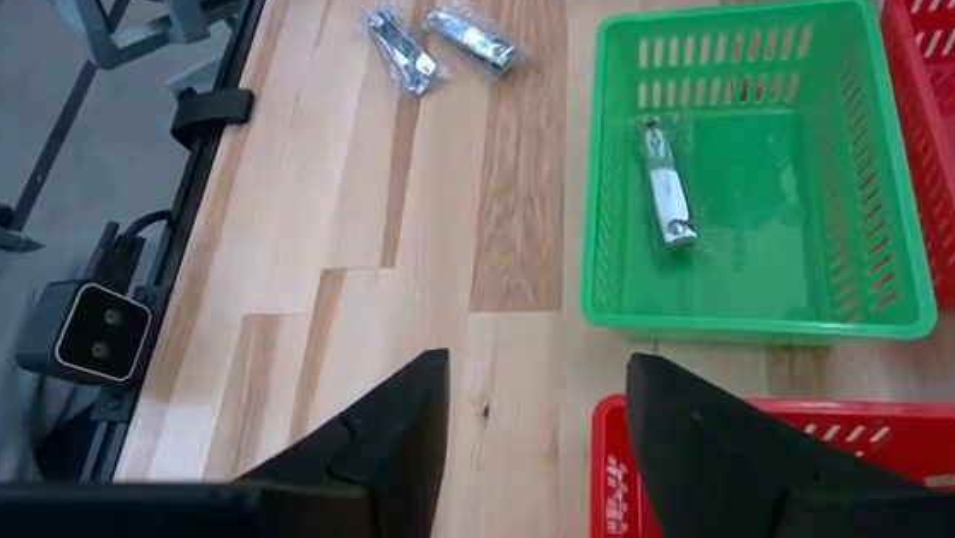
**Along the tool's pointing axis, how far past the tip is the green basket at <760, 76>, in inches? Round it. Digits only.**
7

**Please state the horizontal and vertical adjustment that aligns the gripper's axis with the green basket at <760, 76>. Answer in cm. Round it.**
right: 12, up: 5

